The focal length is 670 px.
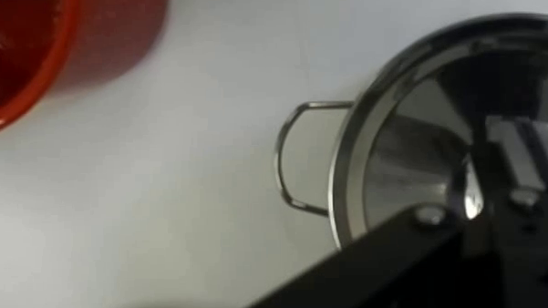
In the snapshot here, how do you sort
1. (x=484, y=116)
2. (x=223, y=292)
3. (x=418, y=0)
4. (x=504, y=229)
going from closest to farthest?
(x=504, y=229) < (x=484, y=116) < (x=418, y=0) < (x=223, y=292)

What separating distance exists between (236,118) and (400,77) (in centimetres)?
9.9

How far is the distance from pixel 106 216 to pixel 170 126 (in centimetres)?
4.6

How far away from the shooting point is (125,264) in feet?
0.946

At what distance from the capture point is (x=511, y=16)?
6.72 inches

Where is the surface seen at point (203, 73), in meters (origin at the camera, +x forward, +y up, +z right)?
(0.264, 0.031, -0.026)

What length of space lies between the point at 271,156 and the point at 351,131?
8.3 centimetres

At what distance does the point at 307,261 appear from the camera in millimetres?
269

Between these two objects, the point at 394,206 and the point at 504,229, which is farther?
the point at 394,206

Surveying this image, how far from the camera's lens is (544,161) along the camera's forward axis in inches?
5.47

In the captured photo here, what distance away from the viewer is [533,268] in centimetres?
9.7

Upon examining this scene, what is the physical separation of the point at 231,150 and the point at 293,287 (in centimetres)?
16.4

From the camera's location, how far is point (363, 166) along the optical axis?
0.186 metres

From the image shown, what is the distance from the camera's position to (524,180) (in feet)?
0.434

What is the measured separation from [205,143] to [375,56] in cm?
7.4

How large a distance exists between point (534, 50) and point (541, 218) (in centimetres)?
6.9

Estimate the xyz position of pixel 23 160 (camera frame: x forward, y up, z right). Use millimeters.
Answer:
(289, -2, -97)

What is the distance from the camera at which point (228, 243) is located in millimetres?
276

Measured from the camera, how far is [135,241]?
0.285 metres

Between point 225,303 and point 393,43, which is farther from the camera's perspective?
point 225,303

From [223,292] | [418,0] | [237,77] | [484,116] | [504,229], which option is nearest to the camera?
[504,229]

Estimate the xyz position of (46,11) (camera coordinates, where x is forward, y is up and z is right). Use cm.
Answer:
(26.5, 5.4, -8.3)

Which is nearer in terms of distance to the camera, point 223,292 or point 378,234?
point 378,234
